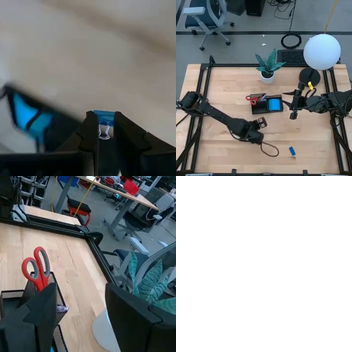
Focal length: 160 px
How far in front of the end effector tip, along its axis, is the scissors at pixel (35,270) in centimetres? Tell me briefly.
20.1 cm along the approach axis.
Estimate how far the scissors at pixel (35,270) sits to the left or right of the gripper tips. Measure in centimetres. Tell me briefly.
Just about 6.7 cm left.
